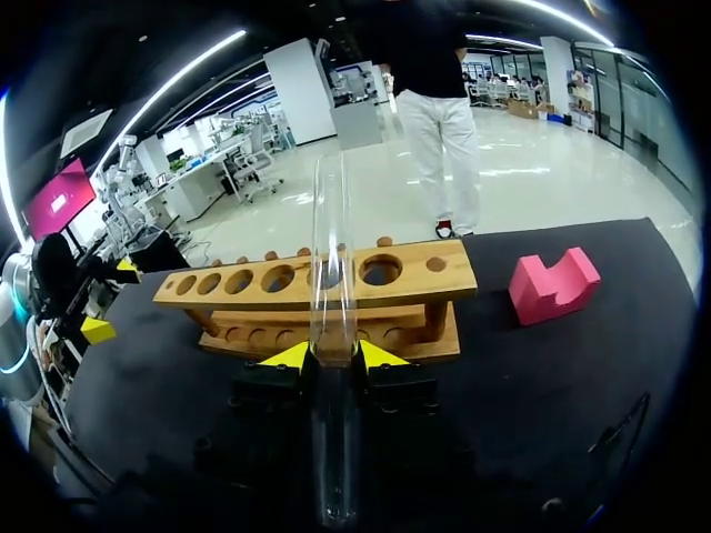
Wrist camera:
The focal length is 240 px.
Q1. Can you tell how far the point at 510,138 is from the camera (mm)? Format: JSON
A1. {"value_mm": 2524}

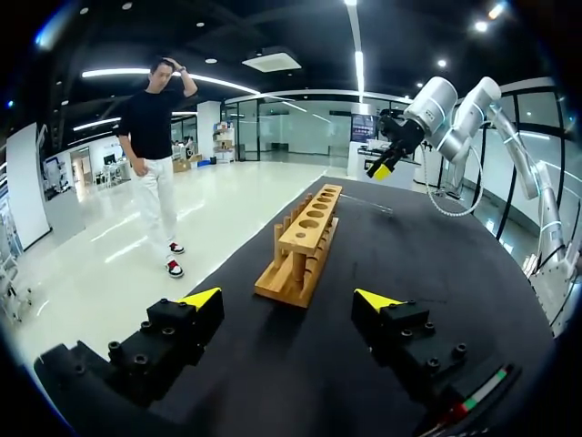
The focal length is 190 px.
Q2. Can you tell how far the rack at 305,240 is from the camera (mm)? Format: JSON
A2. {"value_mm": 192}

